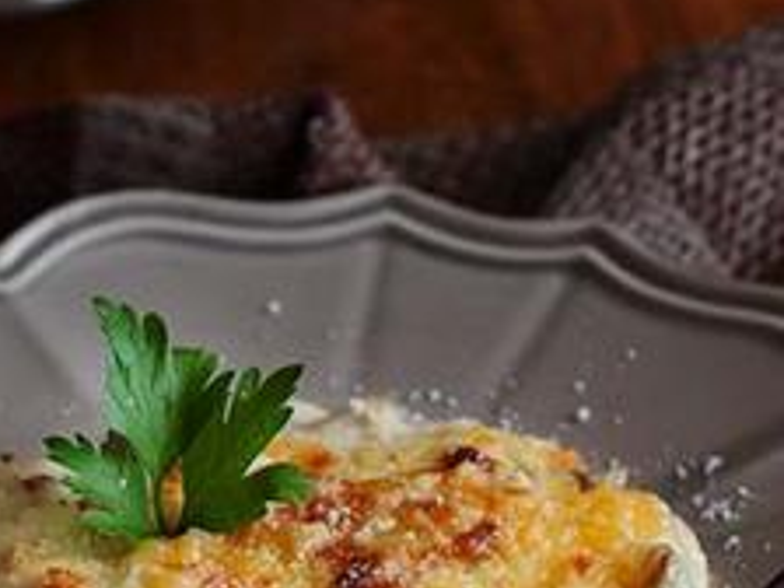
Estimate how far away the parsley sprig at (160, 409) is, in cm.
92.8
